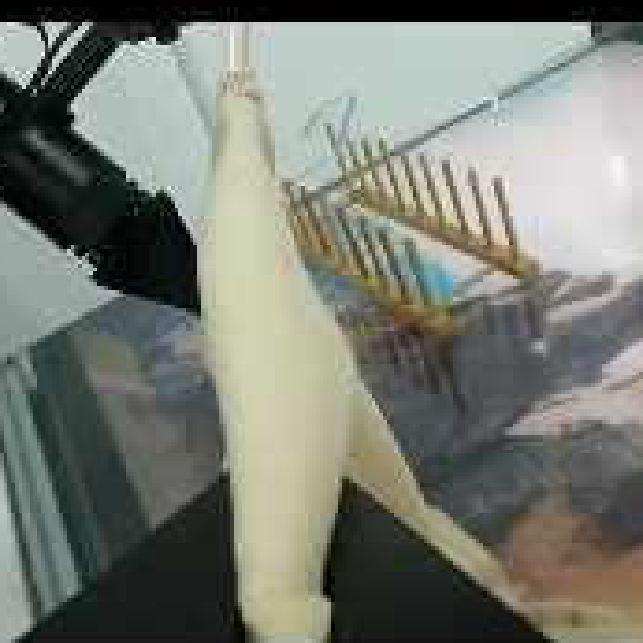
- Estimate depth: point (24, 50). (Unit: inches)
- about 42.7 in
- How far does point (42, 462) lie from the point of view of this shot? (Unit: inches)
- about 33.3 in
- What's the z-distance of point (585, 507) from the camera? (Unit: inches)
- about 23.1 in
- depth from camera for point (451, 314)
(Unit: inches)
- about 33.4 in
